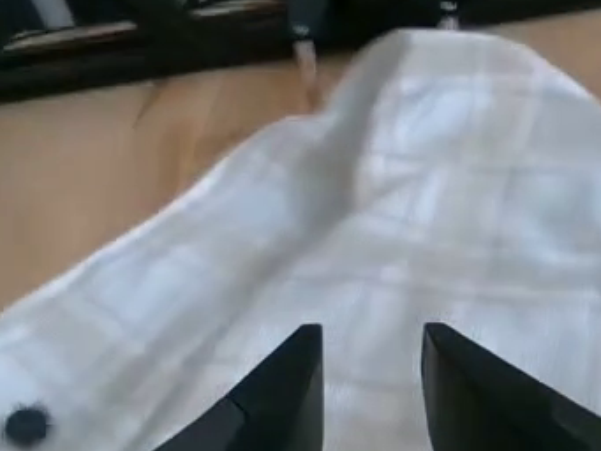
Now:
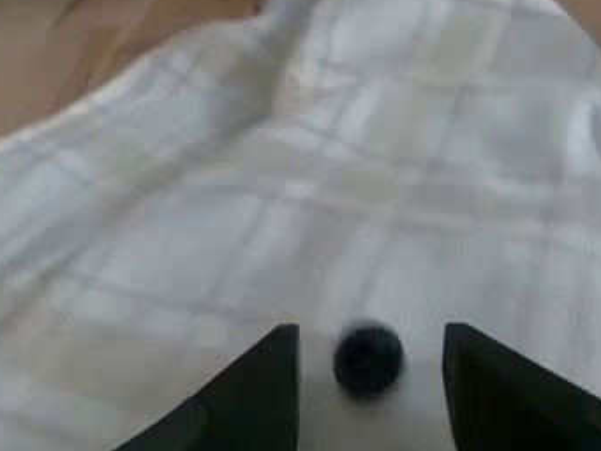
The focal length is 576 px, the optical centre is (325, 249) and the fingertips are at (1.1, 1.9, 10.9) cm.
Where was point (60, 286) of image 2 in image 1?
[212, 369]
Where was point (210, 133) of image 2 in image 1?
[297, 221]
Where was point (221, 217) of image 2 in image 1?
[332, 301]
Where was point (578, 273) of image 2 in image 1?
out of view
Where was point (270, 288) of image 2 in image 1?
[385, 359]
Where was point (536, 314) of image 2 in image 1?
out of view
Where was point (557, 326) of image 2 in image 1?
out of view
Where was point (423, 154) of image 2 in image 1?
[488, 233]
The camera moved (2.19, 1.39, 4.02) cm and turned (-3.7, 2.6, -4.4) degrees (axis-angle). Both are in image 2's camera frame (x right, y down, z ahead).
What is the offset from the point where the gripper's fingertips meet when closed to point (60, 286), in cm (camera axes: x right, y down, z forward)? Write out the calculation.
Match in image 1: (212, 369)
Lens distortion: small
Without the rotation = (212, 369) rotated by (3.7, -2.6, 4.4) degrees = (179, 322)
Disparity in x = 179 - 60 = 119 px
Pixels from centre = 179 - 325 = -146 px
Depth = (focal length · move right - pixels from centre · move ahead) / disparity = (576 · 2.19 - (-146) · 4.02) / 119 = (1261.44 - (-586.92)) / 119 = 1848.36 / 119 = 15.5 cm
Right of the camera = (x - centre x) · depth / focal length = (60 - 325) · 15.5 / 576 = -7.1 cm
Down from the camera = (y - centre y) · depth / focal length = (286 - 249) · 15.5 / 576 = 1.0 cm
Offset = (right, down, depth) - fingertips = (-7.1, 1.0, 15.5) - (1.1, 1.9, 10.9) = (-8.2, -0.9, 4.6) cm
If I closed now, would that point be between the fingertips? no
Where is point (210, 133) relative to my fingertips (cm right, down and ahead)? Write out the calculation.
Match in image 1: (297, 221)
Lens distortion: small
Without the rotation = (297, 221) rotated by (3.7, -2.6, 4.4) degrees = (274, 180)
Disparity in x = 274 - 210 = 64 px
Pixels from centre = 274 - 325 = -51 px
Depth = (focal length · move right - pixels from centre · move ahead) / disparity = (576 · 2.19 - (-51) · 4.02) / 64 = (1261.44 - (-205.02)) / 64 = 1466.46 / 64 = 22.9 cm
Right of the camera = (x - centre x) · depth / focal length = (210 - 325) · 22.9 / 576 = -4.6 cm
Down from the camera = (y - centre y) · depth / focal length = (133 - 249) · 22.9 / 576 = -4.6 cm
Offset = (right, down, depth) - fingertips = (-4.6, -4.6, 22.9) - (1.1, 1.9, 10.9) = (-5.7, -6.5, 12.0) cm
If I closed now, would that point be between the fingertips? no
